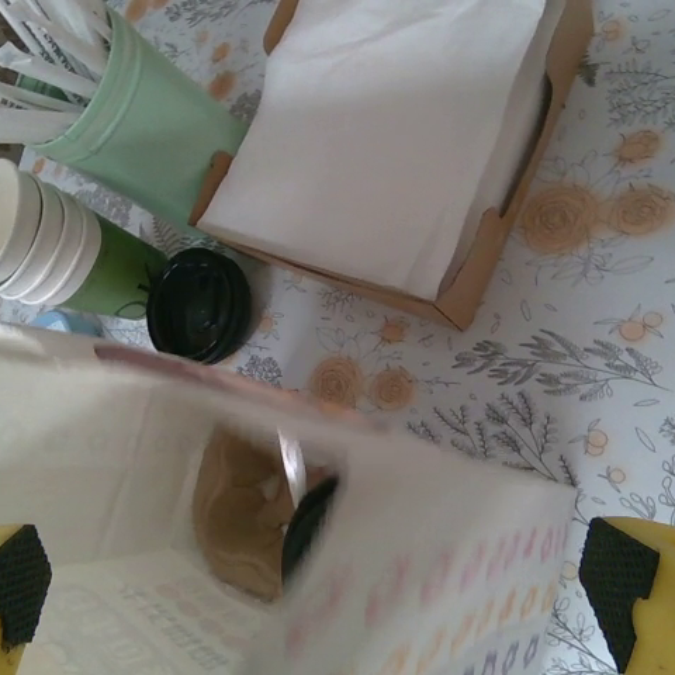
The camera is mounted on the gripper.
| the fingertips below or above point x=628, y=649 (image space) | above |
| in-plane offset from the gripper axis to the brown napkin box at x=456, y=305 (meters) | right: 0.083 / down: 0.042 |
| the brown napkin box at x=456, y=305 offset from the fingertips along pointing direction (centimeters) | 21.5 |
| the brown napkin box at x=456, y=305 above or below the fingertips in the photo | above |
